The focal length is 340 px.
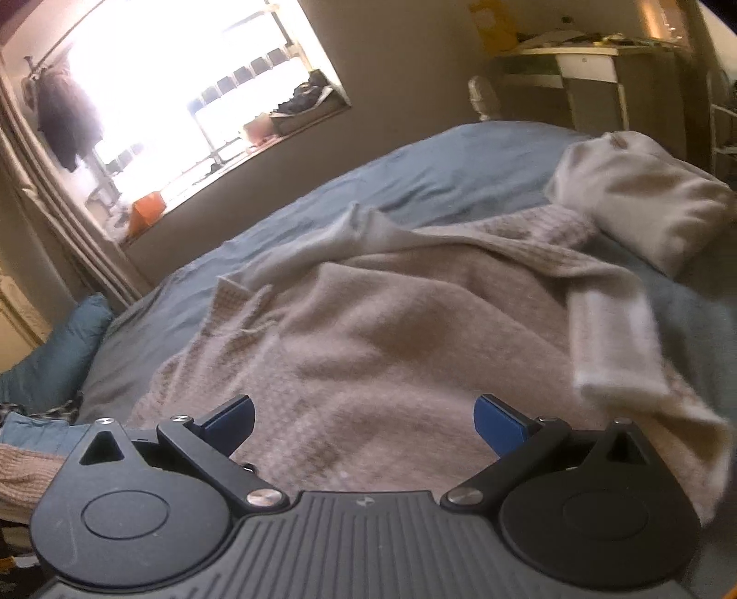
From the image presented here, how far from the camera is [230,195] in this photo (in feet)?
4.924

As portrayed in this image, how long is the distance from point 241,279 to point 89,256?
137.1 cm

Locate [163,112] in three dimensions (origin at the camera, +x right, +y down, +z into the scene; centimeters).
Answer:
(-139.9, -139.4, 171.8)

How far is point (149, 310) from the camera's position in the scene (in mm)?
863

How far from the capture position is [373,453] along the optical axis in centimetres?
28.7

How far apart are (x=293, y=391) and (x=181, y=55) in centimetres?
245.0

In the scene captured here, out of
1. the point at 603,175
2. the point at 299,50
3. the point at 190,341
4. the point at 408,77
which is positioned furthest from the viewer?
the point at 299,50

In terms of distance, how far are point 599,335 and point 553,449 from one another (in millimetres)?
188

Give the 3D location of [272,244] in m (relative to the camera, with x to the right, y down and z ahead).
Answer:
(-0.222, -0.168, 0.758)

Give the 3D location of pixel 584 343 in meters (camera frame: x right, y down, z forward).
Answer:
(0.155, 0.019, 0.212)

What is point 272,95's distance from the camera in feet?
5.994

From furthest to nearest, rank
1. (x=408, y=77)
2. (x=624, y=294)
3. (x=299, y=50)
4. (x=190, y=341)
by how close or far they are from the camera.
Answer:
(x=299, y=50) > (x=408, y=77) > (x=190, y=341) > (x=624, y=294)

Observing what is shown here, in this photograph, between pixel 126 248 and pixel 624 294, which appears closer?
pixel 624 294

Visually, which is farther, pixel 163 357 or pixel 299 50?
pixel 299 50

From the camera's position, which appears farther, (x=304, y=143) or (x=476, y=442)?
(x=304, y=143)

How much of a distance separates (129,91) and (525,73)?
2431 mm

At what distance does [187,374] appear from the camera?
487 millimetres

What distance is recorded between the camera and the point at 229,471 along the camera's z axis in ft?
0.218

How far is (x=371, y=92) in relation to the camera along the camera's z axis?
1.344 m

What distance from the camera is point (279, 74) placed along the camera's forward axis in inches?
69.42

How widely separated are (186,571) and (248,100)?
2.424m

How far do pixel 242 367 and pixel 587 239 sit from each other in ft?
1.558

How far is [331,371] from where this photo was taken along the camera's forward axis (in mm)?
375
